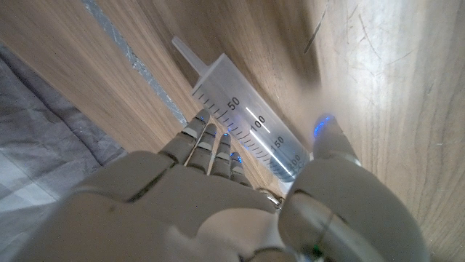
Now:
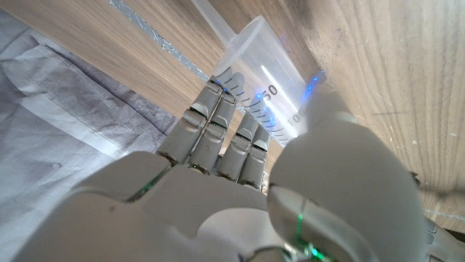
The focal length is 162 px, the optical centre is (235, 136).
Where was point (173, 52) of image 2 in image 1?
[144, 73]
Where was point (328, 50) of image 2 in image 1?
[292, 101]
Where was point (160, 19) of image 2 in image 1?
[139, 37]
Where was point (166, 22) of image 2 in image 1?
[145, 42]
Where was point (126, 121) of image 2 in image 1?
[52, 142]
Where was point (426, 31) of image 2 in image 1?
[360, 99]
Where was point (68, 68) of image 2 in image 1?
out of view
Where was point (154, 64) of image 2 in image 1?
[117, 82]
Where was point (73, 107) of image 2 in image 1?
out of view
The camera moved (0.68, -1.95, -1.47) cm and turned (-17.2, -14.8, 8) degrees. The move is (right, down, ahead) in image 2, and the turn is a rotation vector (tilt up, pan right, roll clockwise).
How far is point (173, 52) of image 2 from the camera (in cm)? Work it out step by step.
Match in image 1: (144, 73)
Lens distortion: small, but non-square pixels can throw off triangulation
Depth by eye ≈ 22.3 cm
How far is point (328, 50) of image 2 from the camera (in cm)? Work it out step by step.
Match in image 1: (292, 101)
Lens distortion: small, but non-square pixels can throw off triangulation
Depth by eye ≈ 14.7 cm
